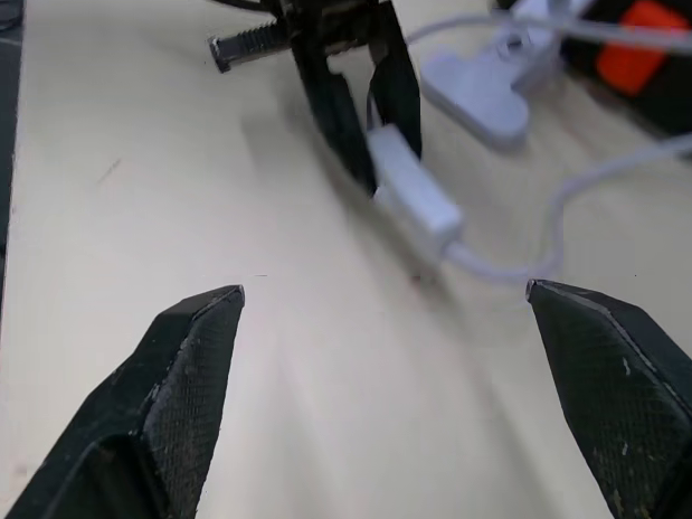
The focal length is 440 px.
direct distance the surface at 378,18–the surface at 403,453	0.174 meters
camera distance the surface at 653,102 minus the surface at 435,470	0.098 meters
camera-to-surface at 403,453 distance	0.162 meters
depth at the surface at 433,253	0.160 meters
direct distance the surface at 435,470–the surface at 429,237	0.085 meters
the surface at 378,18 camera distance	0.184 meters
